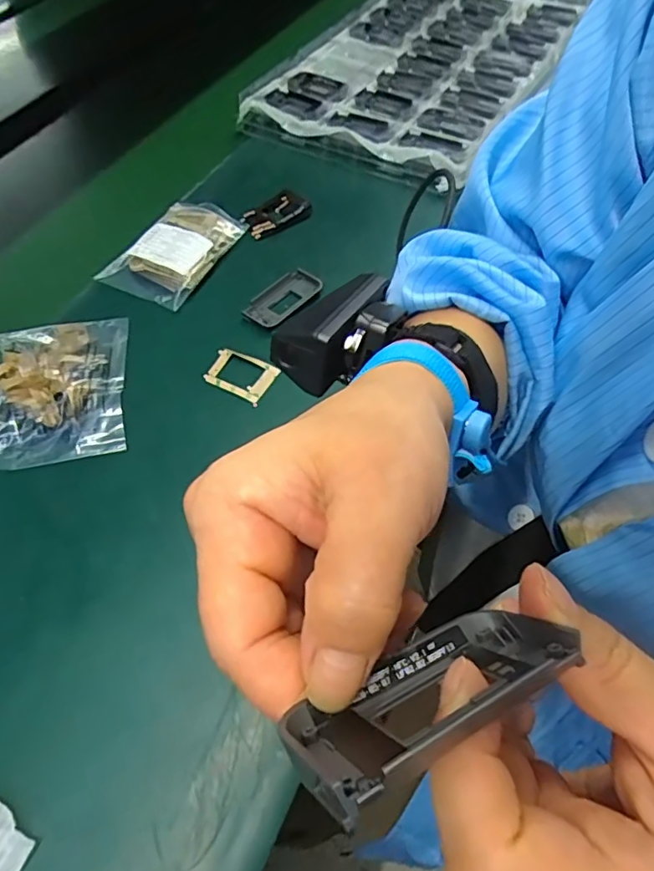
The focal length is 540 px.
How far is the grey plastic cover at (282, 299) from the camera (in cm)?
48.9
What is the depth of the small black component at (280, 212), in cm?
55.6
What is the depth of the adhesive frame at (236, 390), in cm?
44.2
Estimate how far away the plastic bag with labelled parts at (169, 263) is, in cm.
51.6
